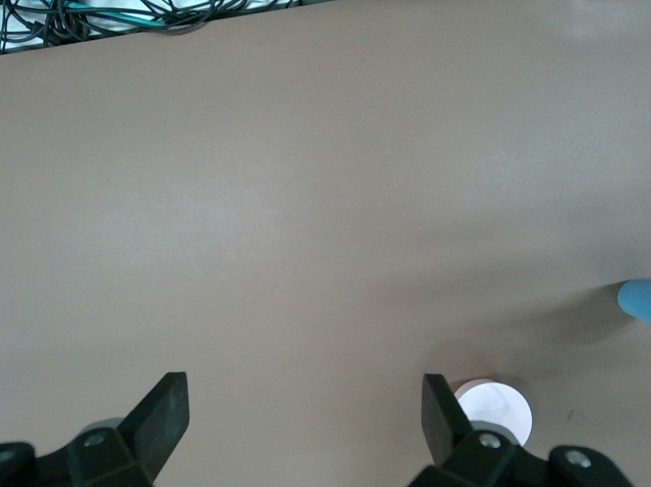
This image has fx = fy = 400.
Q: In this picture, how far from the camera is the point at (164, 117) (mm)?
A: Around 603 millimetres.
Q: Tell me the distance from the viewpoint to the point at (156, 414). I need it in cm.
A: 12.3 centimetres from the camera.
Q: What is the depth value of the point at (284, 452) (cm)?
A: 62.8 centimetres from the camera.
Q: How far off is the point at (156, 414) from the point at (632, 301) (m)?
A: About 0.675 metres apart.
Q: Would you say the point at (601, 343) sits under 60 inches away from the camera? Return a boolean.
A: True
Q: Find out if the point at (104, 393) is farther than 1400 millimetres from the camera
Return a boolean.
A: False
